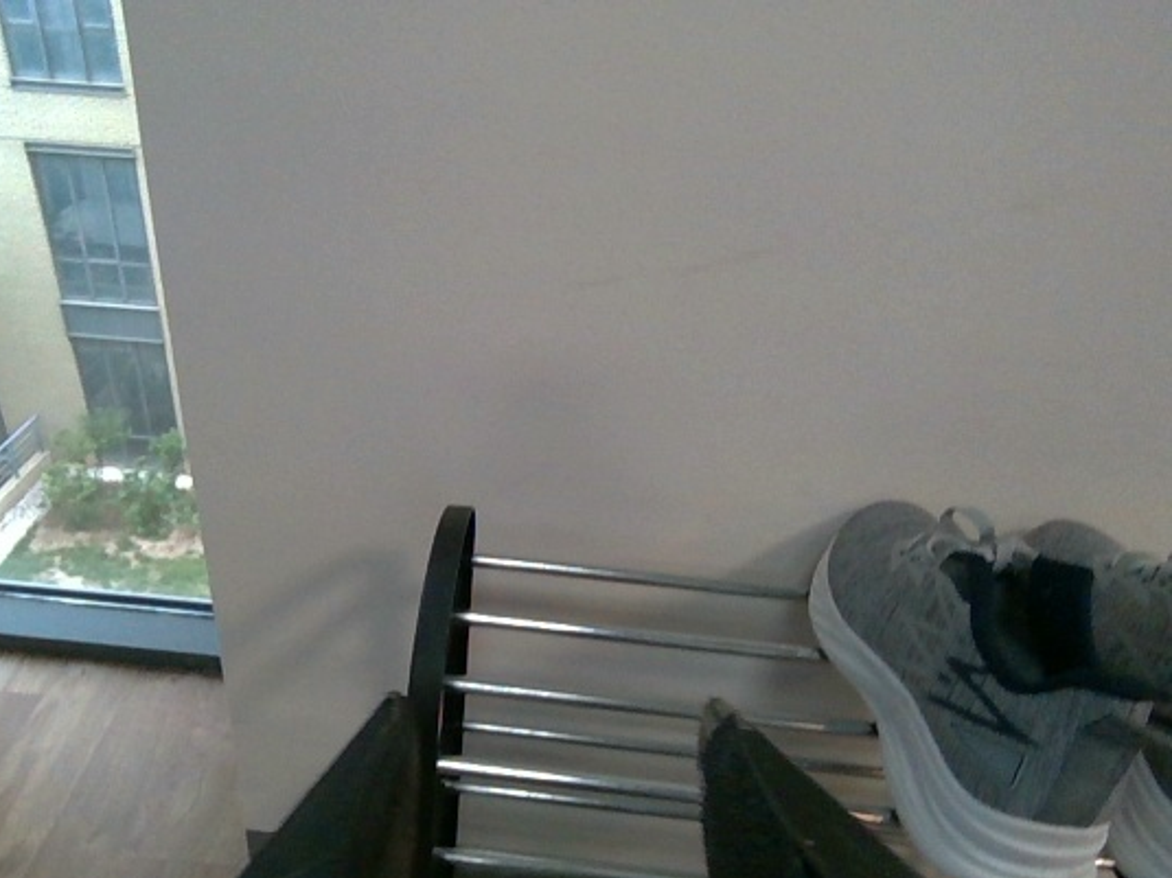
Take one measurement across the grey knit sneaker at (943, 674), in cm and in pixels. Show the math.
Real size ≈ 22.2 cm
Edge pixels: (830, 543), (1099, 856)
Size in pixels = √((1099 − 830)² + (856 − 543)²) = 413 px
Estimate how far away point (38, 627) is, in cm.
128.8
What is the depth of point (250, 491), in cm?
61.7
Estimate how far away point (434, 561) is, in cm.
49.9
